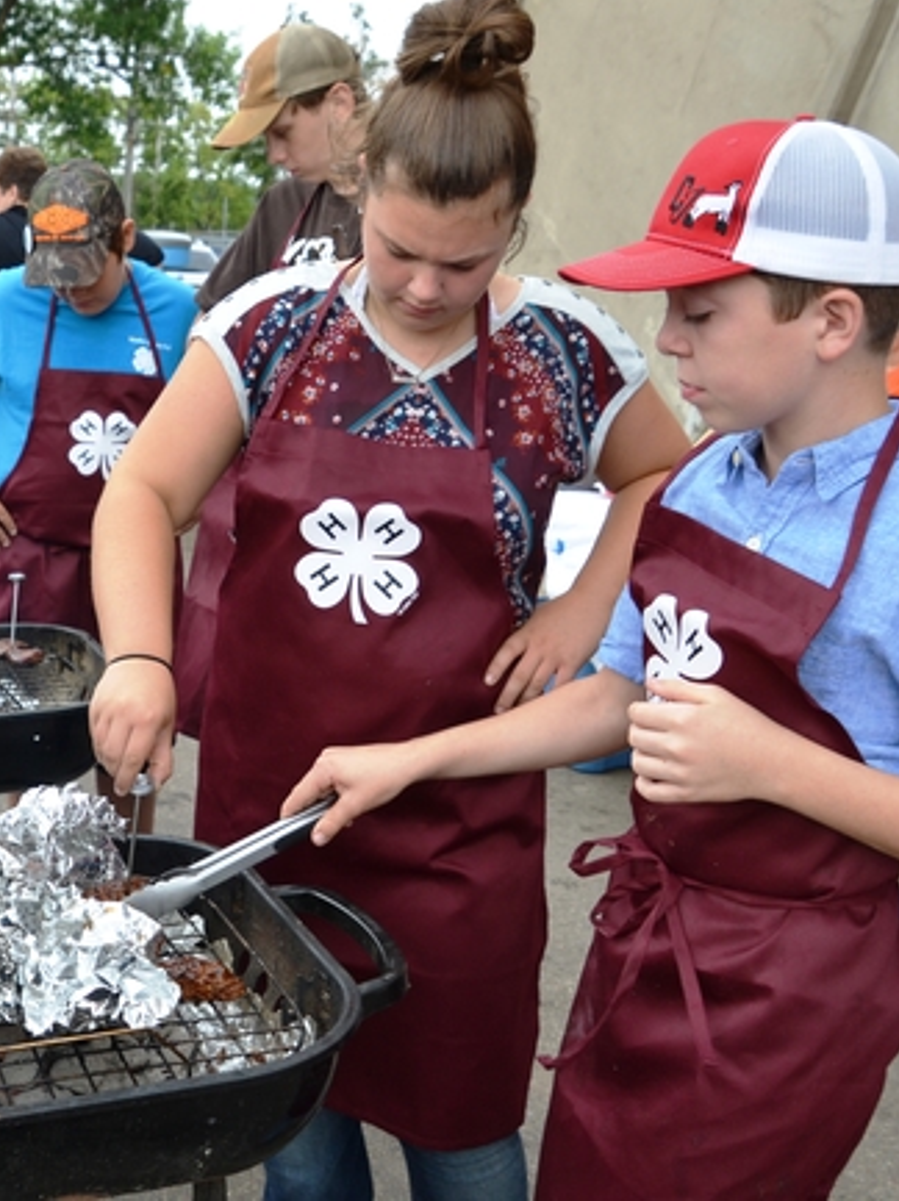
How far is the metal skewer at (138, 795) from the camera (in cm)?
168.9
